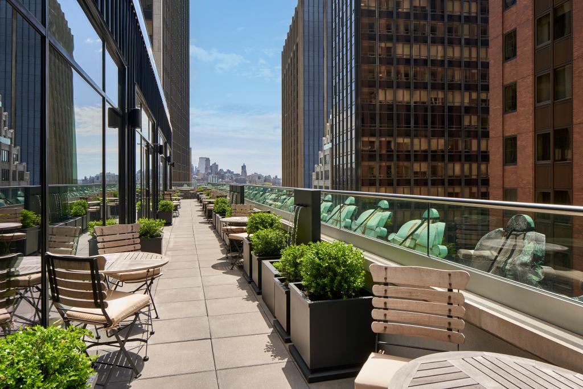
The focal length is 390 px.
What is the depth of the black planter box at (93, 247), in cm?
713.7
